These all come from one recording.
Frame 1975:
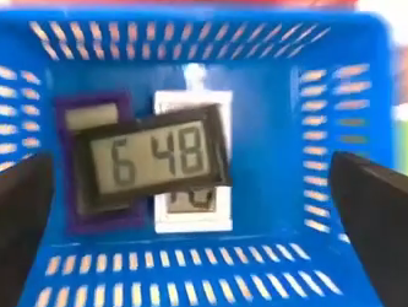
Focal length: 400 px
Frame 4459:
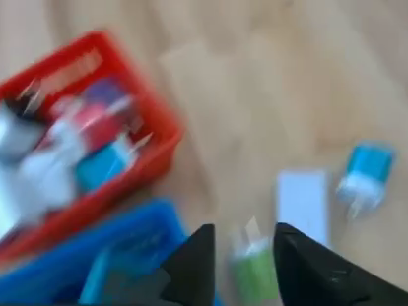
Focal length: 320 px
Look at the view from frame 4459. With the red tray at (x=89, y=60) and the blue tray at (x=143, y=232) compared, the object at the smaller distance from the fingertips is the blue tray.
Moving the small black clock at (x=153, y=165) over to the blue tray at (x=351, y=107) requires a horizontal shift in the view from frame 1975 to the right.
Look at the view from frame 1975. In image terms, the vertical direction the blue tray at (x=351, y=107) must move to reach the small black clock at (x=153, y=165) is down.
